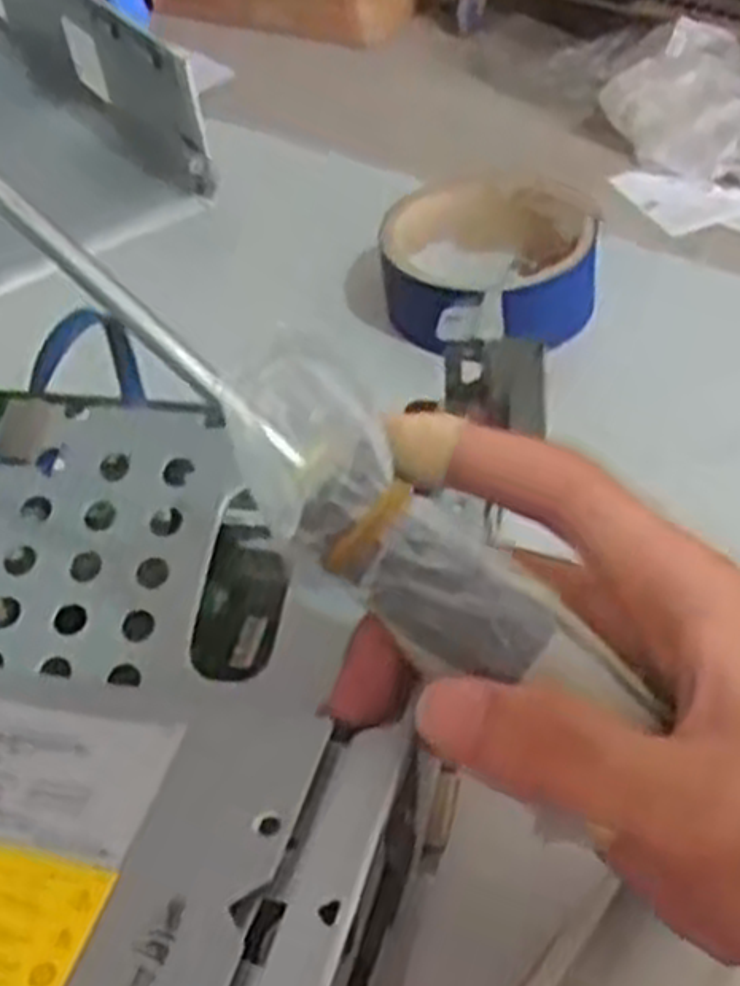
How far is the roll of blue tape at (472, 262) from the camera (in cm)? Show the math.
Edges: (380, 268), (597, 268)
Real span: about 9.0 cm
Span in the image = 597 - 380 = 217 px
Focal length: about 1210 px
Distance = focal length * real span / span in the image = 1210 * 9.0 / 217 = 50.2 cm
